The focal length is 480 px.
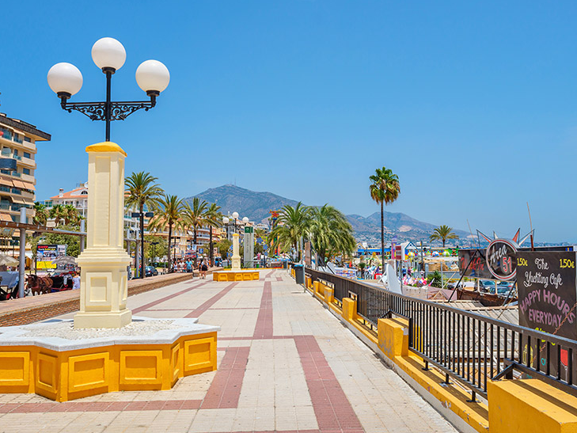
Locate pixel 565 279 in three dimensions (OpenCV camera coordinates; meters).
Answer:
(3.91, 0.89, 6.82)

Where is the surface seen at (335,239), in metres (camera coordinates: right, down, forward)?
(4.57, 2.25, 47.06)

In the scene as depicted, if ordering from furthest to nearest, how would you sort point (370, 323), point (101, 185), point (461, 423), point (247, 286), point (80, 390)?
point (247, 286) > point (370, 323) > point (101, 185) > point (80, 390) > point (461, 423)

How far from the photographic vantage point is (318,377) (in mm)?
7195

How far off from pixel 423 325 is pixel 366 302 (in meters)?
4.17

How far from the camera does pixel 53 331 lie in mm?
6908

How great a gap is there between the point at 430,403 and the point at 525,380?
6.33ft

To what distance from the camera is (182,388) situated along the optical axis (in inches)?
255

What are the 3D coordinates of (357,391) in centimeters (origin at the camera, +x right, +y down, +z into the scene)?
(91, 232, 639)

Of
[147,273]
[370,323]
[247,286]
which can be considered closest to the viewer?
[370,323]

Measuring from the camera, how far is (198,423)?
5147 millimetres

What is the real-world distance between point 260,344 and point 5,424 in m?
5.49

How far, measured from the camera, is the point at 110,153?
726 centimetres

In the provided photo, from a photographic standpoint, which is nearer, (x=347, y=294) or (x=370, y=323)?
(x=370, y=323)

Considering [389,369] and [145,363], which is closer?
[145,363]

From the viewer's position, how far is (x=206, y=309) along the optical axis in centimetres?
1652

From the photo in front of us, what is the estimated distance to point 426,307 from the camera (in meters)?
6.80

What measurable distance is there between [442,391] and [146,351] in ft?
12.2

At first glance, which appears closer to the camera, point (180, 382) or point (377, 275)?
point (180, 382)

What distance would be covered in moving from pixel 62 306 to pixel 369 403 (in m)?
13.1

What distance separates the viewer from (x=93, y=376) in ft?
19.9

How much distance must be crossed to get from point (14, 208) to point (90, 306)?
215 ft

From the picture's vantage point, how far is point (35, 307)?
45.5ft
